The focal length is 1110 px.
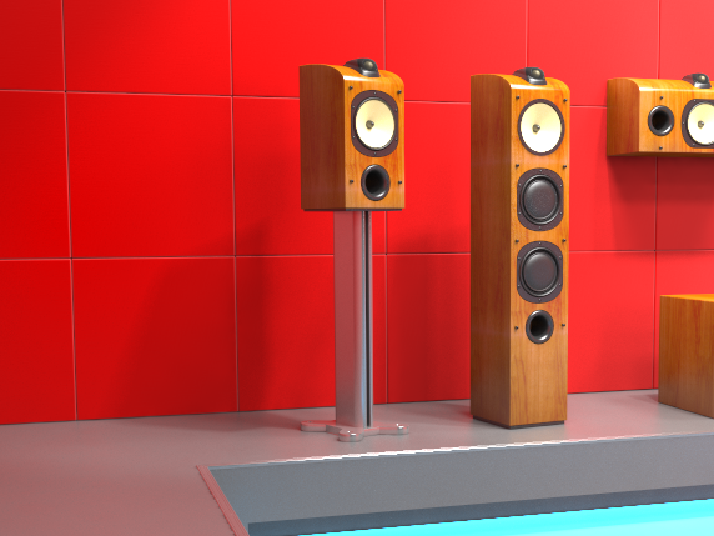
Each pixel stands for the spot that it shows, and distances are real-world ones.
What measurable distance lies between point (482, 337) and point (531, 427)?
31 centimetres

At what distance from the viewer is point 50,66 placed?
3.38 meters

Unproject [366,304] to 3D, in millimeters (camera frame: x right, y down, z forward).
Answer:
(27, 103, 3144)

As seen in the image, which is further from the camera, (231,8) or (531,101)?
(231,8)

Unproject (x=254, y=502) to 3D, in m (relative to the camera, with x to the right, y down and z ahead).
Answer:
(-0.26, 0.59, 2.78)

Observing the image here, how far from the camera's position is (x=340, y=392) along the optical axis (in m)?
3.20

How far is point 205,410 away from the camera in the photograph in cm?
353

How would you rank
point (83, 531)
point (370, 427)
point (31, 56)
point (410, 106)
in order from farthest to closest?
point (410, 106) > point (31, 56) > point (370, 427) > point (83, 531)

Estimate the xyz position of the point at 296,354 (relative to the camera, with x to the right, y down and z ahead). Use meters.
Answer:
(-0.20, 0.28, 3.60)

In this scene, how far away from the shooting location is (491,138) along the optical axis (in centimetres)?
326

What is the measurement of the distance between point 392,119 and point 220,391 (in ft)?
3.49

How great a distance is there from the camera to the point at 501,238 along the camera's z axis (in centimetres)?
322

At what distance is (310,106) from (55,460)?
118cm

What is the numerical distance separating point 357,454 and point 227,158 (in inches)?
44.6

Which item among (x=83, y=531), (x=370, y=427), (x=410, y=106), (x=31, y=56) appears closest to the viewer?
(x=83, y=531)

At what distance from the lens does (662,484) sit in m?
3.08

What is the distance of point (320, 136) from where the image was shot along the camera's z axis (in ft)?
10.2

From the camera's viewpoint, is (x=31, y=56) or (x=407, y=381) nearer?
(x=31, y=56)

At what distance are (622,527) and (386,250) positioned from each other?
3.93 feet

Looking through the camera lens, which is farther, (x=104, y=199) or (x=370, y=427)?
(x=104, y=199)

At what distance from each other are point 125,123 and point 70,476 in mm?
1221

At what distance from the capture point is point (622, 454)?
3.04 m

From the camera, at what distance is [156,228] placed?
348 cm
